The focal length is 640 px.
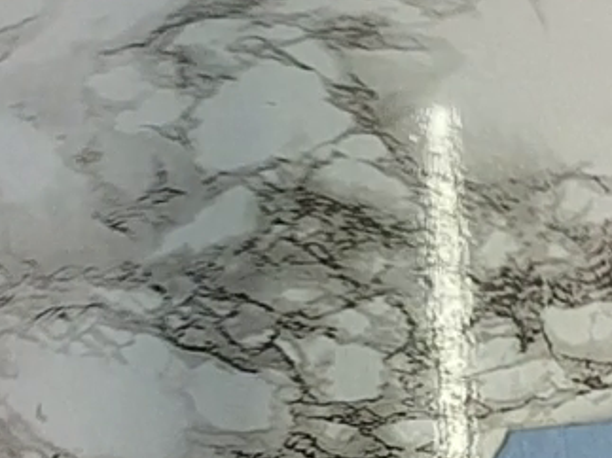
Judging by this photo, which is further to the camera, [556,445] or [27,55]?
[27,55]

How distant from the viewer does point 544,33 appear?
0.231 m

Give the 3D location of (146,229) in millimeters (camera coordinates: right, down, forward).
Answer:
(-59, 1, 233)

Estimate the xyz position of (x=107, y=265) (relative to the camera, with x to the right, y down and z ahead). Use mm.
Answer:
(-75, 14, 232)

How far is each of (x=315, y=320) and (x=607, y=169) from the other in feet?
0.407

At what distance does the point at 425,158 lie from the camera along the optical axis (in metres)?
0.229

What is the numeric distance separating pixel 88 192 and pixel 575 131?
18.7cm

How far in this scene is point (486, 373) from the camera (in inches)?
8.64

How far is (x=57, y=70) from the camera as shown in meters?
0.242

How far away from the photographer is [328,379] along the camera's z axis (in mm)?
223

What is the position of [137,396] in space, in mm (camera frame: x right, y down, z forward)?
(-63, 62, 227)

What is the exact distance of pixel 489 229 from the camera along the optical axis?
22.5 centimetres

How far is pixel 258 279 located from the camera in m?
0.228

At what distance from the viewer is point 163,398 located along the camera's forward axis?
0.741 feet

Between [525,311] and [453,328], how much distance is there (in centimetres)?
2.7

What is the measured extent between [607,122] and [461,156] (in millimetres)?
61

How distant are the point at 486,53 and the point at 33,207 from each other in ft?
0.609

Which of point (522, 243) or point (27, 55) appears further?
point (27, 55)

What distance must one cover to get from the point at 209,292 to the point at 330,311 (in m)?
0.044

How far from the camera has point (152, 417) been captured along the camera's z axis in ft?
0.740
